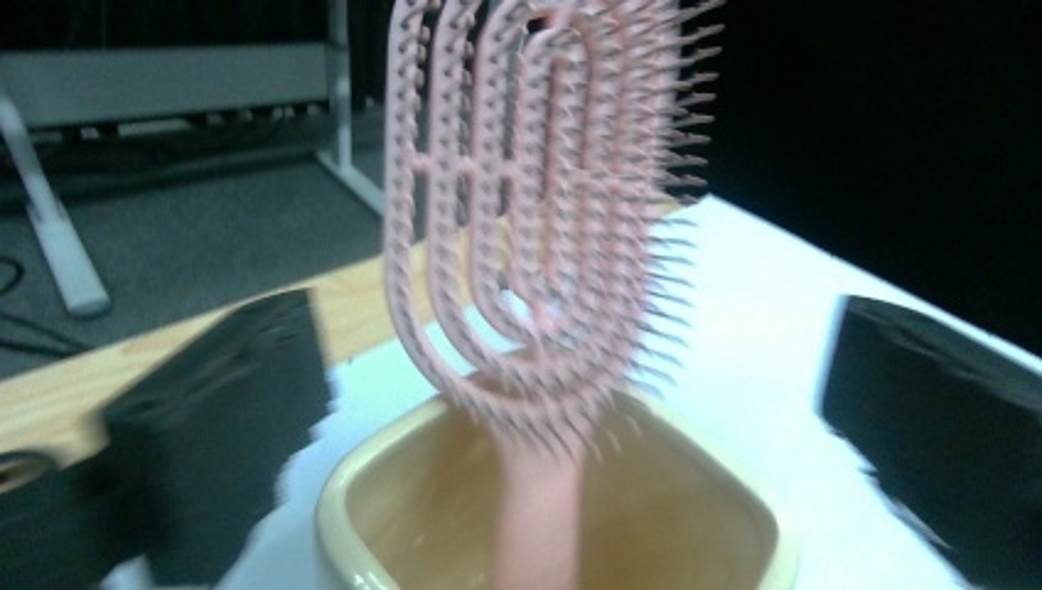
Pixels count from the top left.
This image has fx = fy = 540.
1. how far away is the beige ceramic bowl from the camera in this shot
approximately 136 millimetres
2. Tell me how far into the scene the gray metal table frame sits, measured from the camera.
approximately 1163 millimetres
